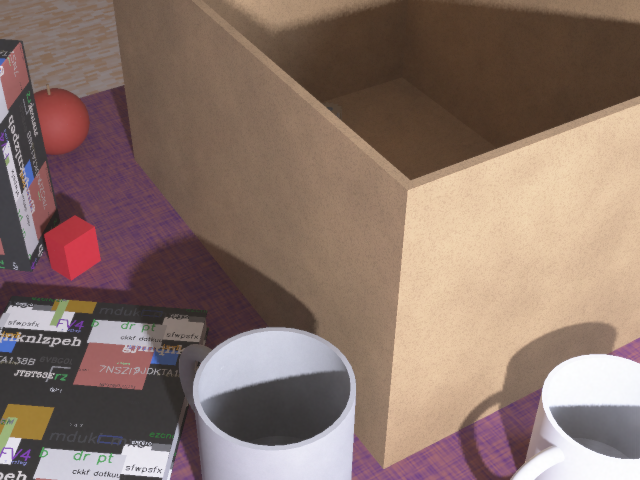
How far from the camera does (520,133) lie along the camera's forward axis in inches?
33.09

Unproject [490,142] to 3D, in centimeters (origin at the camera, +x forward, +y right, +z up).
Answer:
(88.3, 15.9, 9.1)

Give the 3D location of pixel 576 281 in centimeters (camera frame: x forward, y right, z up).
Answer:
(59.8, 16.2, -2.6)

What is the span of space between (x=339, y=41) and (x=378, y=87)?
0.252ft

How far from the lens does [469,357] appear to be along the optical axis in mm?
580

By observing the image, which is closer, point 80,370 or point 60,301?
point 80,370

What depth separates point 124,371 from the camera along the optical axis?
2.090 ft

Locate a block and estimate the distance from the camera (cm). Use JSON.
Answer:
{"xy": [72, 247], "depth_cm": 72.0}

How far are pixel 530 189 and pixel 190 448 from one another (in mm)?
274

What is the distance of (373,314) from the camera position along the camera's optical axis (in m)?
0.539

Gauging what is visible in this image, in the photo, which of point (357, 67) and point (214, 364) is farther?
point (357, 67)

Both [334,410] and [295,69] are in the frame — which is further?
[295,69]

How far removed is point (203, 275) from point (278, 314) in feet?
0.315

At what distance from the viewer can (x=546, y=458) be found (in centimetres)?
52.2

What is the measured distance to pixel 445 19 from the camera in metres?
0.880

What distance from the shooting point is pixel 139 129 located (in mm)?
817

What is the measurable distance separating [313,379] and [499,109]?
386 mm

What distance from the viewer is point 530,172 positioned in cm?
50.6
